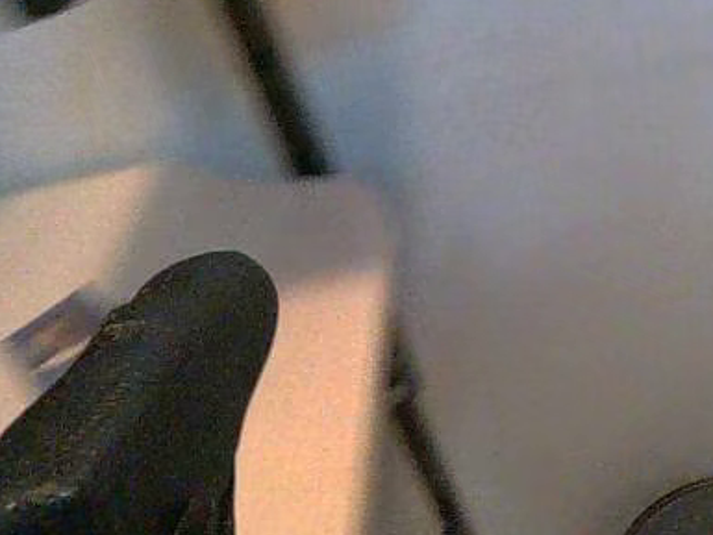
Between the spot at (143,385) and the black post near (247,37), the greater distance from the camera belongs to the black post near (247,37).
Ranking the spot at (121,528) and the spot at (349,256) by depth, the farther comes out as the spot at (349,256).
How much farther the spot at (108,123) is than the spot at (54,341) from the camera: nine centimetres.
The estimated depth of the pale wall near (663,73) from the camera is forty centimetres.
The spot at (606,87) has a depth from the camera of forty-one centimetres.
